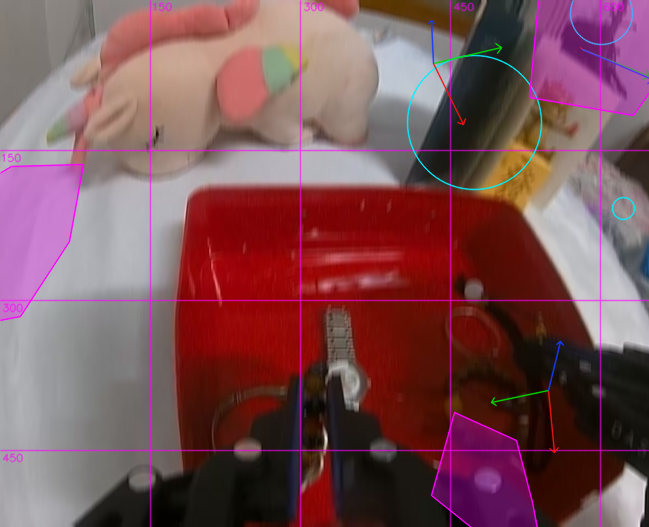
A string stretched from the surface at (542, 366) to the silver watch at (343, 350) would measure 12 cm.
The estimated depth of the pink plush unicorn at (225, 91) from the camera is 22 cm.
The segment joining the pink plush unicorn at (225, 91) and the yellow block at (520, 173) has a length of 30 cm.
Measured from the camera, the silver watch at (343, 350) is 20 cm away.
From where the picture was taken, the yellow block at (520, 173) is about 32 cm away.
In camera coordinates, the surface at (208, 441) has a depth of 16 cm.
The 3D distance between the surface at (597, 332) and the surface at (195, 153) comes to 45 cm.
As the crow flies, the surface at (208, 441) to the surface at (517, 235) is 27 cm.
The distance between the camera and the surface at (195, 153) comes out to 29 cm.
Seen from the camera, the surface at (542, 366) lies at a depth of 15 cm.
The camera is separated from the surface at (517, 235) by 24 cm.
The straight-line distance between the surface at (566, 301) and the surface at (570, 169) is 24 cm.
